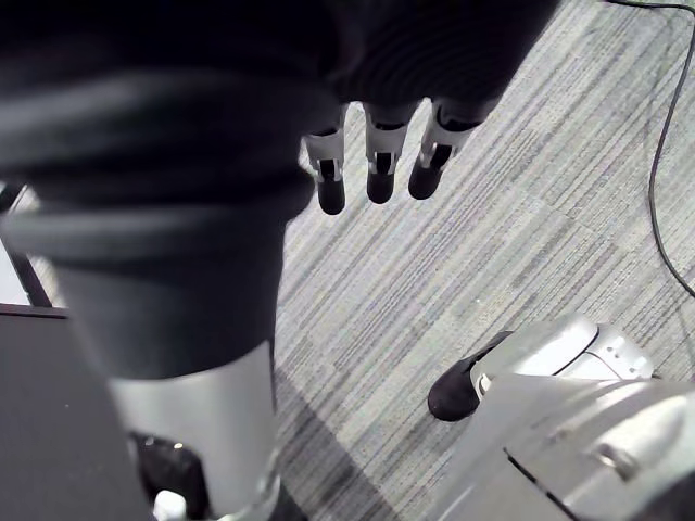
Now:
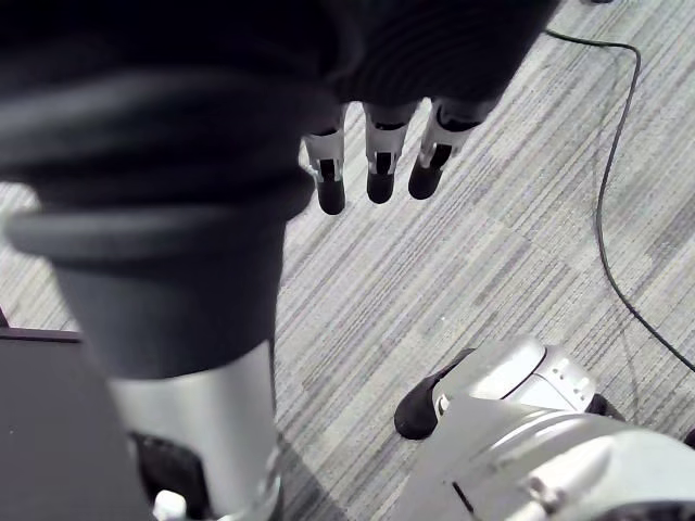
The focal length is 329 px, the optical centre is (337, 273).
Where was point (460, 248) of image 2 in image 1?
[497, 227]
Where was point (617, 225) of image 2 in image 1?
[669, 201]
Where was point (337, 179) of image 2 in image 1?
on the gripper
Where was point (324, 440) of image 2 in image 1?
[357, 418]
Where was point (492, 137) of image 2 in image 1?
[532, 109]
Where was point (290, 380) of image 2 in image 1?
[322, 361]
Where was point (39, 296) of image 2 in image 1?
hidden
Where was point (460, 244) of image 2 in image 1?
[497, 224]
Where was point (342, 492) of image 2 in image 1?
[376, 469]
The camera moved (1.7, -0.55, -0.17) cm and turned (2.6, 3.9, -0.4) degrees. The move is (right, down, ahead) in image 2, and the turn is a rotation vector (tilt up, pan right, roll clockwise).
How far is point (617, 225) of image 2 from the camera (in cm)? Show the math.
Same point in image 1: (669, 201)
Lens distortion: small
Corrected for the turn = (669, 201) rotated by (-2.6, -3.9, 0.4) degrees = (625, 223)
Disparity in x = 625 - 617 = 8 px, too small to triangulate
Depth ~ 56.3 cm
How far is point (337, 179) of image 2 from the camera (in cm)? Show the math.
Same point in image 1: it moves with the camera, so can't triangulate
Depth ~ 16.2 cm
